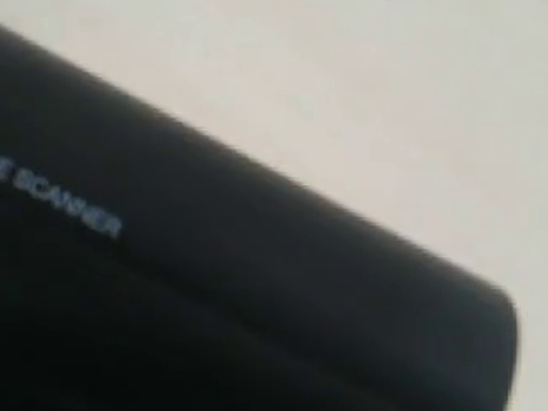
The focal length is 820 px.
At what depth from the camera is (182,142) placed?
3.78 inches

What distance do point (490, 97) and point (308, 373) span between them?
7.92 inches

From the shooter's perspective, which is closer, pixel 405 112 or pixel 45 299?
pixel 45 299

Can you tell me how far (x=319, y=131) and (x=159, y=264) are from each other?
167 mm

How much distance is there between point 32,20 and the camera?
0.23 m

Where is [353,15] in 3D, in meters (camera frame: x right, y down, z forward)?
(0.025, -0.060, 0.265)

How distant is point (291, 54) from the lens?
0.25 meters

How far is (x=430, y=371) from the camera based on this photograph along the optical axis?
9.3cm

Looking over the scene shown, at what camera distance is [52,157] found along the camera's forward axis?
8.7 centimetres

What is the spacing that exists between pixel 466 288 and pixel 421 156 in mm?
162

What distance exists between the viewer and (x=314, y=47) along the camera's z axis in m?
0.26

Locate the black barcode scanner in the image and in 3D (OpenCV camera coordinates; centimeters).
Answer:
[84,231], at (-2.0, 0.3, 8.6)

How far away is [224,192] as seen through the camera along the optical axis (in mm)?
94

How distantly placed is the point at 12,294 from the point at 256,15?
0.18 meters

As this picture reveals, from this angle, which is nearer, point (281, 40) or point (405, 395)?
point (405, 395)

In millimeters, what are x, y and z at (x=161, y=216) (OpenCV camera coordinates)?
(-12, 1, 89)

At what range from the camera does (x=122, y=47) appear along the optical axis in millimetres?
237
